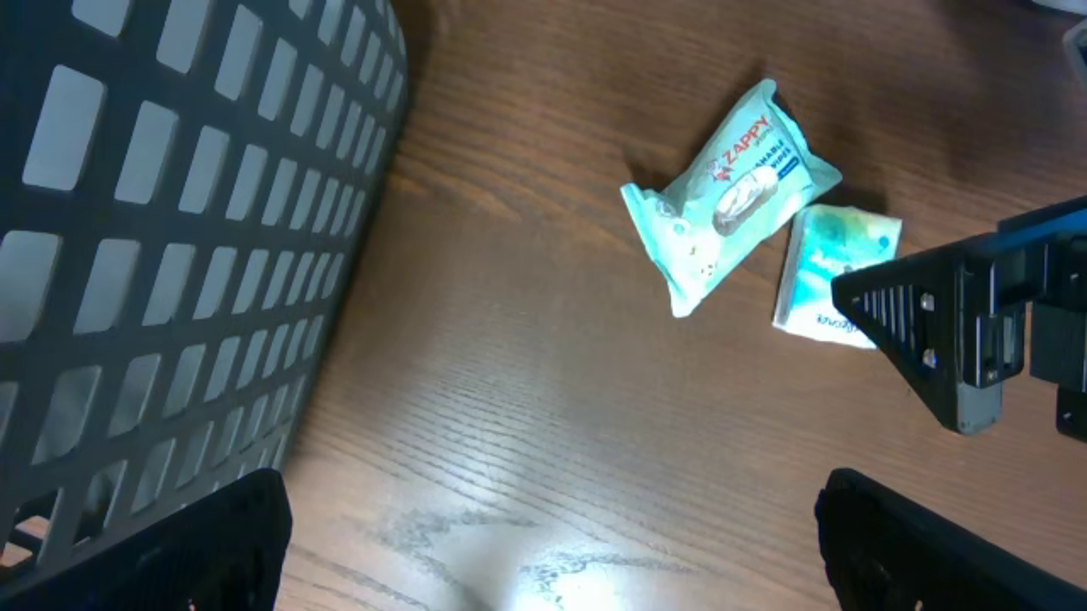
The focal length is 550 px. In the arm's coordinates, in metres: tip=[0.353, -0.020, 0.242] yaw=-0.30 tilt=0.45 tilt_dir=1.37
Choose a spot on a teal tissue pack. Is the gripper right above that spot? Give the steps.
Teal tissue pack: at (843, 240)
Going straight down, the gripper lands at: (566, 358)
Error right in the image ≈ 0.154 m
Error up in the image ≈ 0.072 m
Image right, in the arm's axes = (cos(yaw), sin(yaw)) = (cos(-0.30), sin(-0.30)) = (0.955, -0.296)
Image up, in the arm's axes = (-sin(yaw), cos(yaw)) = (0.296, 0.955)
Move = error right × image right + error up × image up = 0.154 × (0.955, -0.296) + 0.072 × (0.296, 0.955) = (0.168, 0.023) m
New position = tip + move = (0.353, -0.020) + (0.168, 0.023) = (0.521, 0.003) m
Length of the move = √(0.168² + 0.023²) = 0.170 m
Lined up (within 0.02 m)? 0.170 ≥ 0.02, so no
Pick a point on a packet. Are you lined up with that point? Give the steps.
Packet: at (756, 177)
Going straight down, the gripper lands at: (566, 358)
Error right in the image ≈ 0.102 m
Error up in the image ≈ 0.104 m
Image right, in the arm's axes = (cos(yaw), sin(yaw)) = (cos(-0.30), sin(-0.30)) = (0.955, -0.296)
Image up, in the arm's axes = (-sin(yaw), cos(yaw)) = (0.296, 0.955)
Move = error right × image right + error up × image up = 0.102 × (0.955, -0.296) + 0.104 × (0.296, 0.955) = (0.128, 0.069) m
New position = tip + move = (0.353, -0.020) + (0.128, 0.069) = (0.481, 0.049) m
Length of the move = √(0.128² + 0.069²) = 0.145 m
Lined up (within 0.02 m)? 0.145 ≥ 0.02, so no
